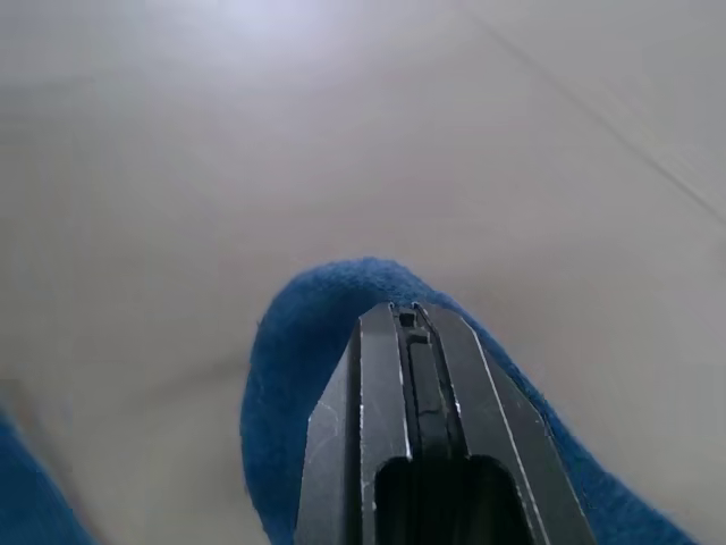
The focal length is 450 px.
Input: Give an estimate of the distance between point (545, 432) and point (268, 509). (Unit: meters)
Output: approximately 0.07 m
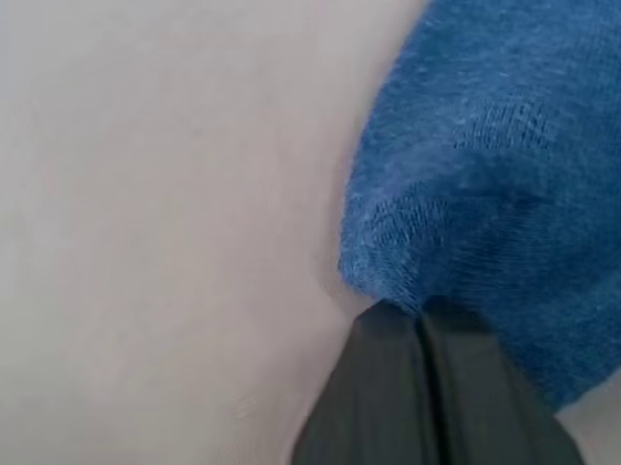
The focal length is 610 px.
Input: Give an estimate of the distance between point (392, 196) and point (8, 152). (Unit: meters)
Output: approximately 0.08 m
